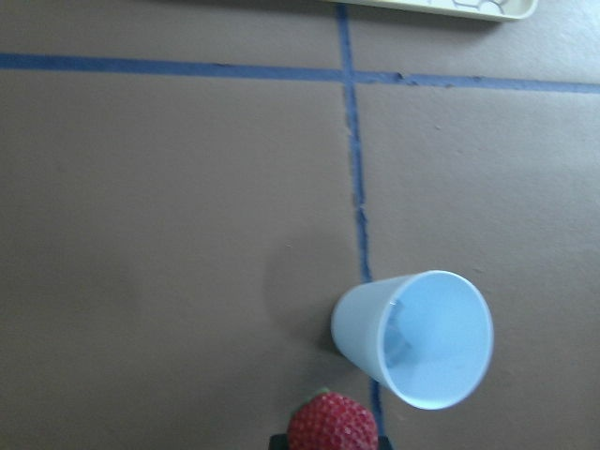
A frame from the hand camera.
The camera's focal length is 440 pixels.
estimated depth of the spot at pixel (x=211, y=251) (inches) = 11.5
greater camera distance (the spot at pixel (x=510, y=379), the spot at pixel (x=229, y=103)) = spot at pixel (x=510, y=379)
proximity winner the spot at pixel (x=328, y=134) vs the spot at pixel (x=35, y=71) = spot at pixel (x=35, y=71)
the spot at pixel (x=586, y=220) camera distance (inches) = 16.7
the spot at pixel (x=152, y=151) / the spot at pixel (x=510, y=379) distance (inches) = 13.4
